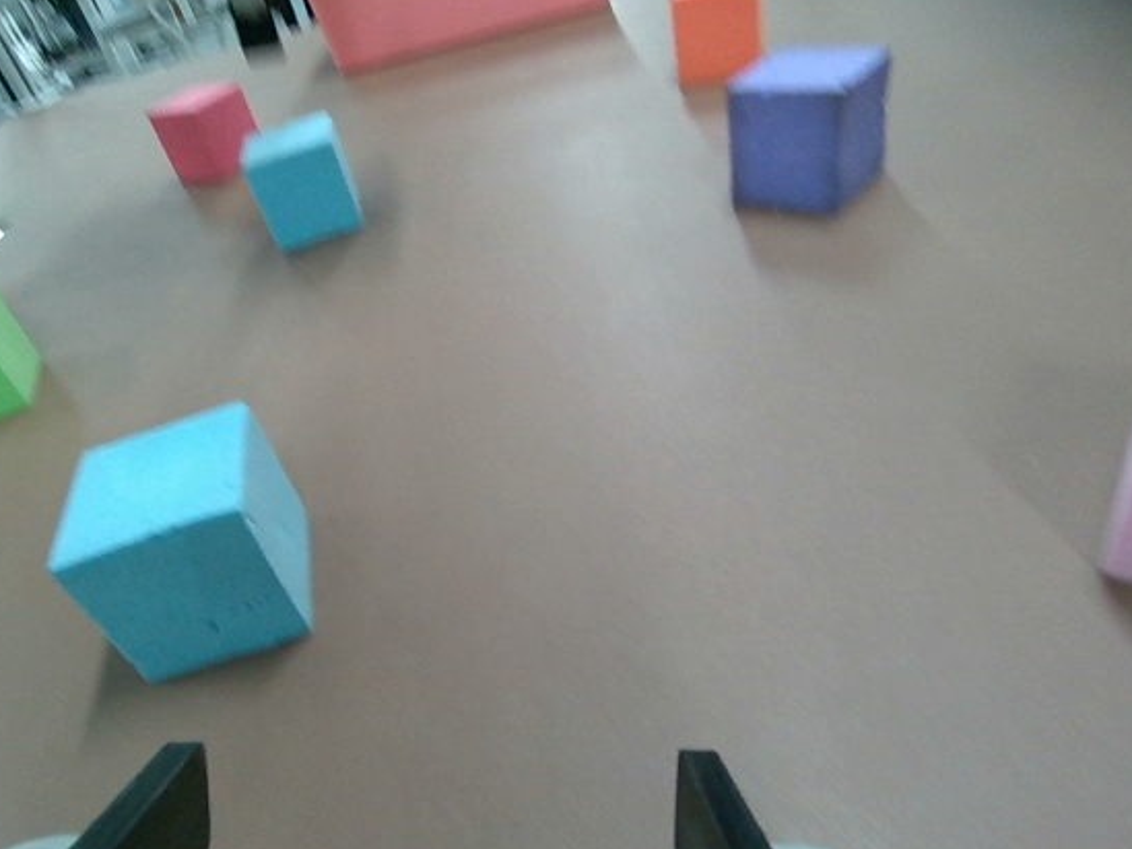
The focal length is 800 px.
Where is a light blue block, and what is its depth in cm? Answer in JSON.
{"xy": [297, 172], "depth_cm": 50.3}
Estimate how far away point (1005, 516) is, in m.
0.242
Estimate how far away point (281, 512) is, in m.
0.275
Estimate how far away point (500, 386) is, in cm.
35.5
